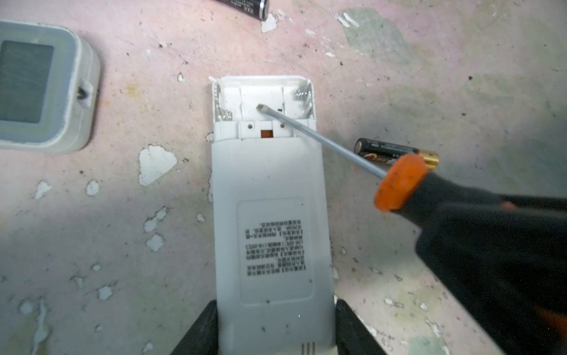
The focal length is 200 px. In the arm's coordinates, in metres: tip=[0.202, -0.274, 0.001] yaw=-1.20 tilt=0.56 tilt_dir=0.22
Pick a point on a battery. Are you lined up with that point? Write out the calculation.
Battery: pixel (381, 152)
Spot straight below the gripper: (273, 308)
Error right in the image ~ 0.054 m
Error up in the image ~ 0.071 m
Image right, in the arm's axes = (cos(yaw), sin(yaw)) = (cos(-1.20), sin(-1.20)) = (0.362, -0.932)
Image up, in the arm's axes = (-sin(yaw), cos(yaw)) = (0.932, 0.362)
Move = error right * image right + error up * image up = 0.054 * (0.362, -0.932) + 0.071 * (0.932, 0.362) = (0.086, -0.025) m
Target = tip + move = (0.202, -0.274) + (0.086, -0.025) = (0.288, -0.299) m
Distance to move = sqrt(0.086**2 + (-0.025)**2) = 0.090 m
Lined up (within 0.02 m)? 0.090 >= 0.02, so no
